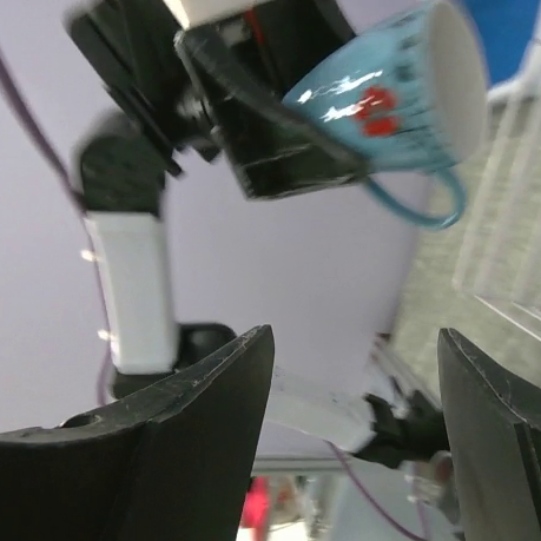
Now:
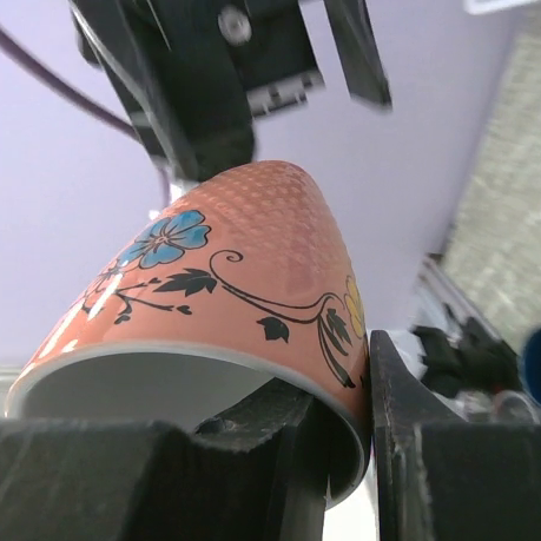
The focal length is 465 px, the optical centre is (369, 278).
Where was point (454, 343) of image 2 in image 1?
[399, 414]
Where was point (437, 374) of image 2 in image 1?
[380, 445]
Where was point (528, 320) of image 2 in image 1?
hidden
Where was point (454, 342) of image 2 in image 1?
[399, 413]
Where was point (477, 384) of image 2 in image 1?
[420, 455]
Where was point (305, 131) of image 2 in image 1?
[260, 223]
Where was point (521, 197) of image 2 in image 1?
[451, 276]
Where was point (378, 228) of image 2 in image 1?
[330, 309]
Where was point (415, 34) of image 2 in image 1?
hidden
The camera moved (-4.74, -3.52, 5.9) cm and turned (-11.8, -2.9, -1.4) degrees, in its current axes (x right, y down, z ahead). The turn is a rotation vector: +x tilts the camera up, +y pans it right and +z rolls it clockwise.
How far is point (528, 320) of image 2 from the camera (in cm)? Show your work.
In image 1: hidden, so can't triangulate
Depth by eye ≈ 63.4 cm
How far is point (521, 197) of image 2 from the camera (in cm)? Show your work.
In image 1: (451, 276)
Lens distortion: small
With the camera's turn undone = (451, 276) rotated by (11.8, 2.9, 1.4) degrees = (479, 181)
Shift in x = 479 - 521 = -42 px
Pixels from centre = 479 - 369 = 110 px
Depth = (focal length × move right - pixels from centre × move ahead) / shift = (465 × (-4.74) - 110 × 5.9) / (-42) = (-2204.1 - 649) / (-42) = -2853.1 / (-42) = 67.9 cm
